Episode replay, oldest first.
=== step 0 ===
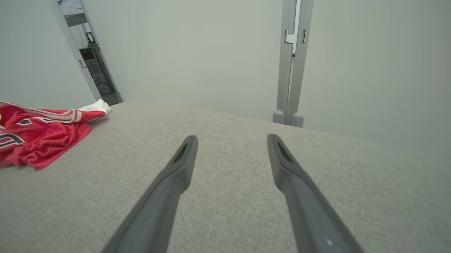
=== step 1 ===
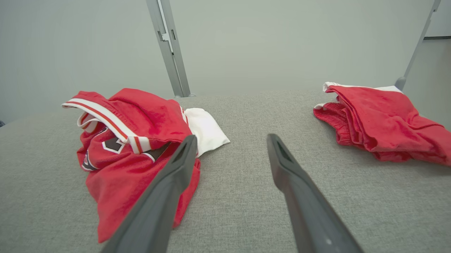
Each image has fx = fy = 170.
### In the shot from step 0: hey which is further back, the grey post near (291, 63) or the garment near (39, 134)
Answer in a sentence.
Checking the grey post near (291, 63) against the garment near (39, 134), the farther from the camera turns out to be the grey post.

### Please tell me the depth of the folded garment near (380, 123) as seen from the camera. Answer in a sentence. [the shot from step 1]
From the lens, the folded garment near (380, 123) is about 8.3 inches away.

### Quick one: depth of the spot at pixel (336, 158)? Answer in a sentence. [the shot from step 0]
Along the camera's viewing axis, the spot at pixel (336, 158) is 9.2 inches out.

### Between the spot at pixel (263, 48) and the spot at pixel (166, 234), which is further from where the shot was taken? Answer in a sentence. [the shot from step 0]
Of the two, the spot at pixel (166, 234) and the spot at pixel (263, 48), the farther is the spot at pixel (263, 48).

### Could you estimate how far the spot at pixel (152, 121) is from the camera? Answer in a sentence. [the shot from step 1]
In camera coordinates, the spot at pixel (152, 121) has a depth of 8.8 inches.

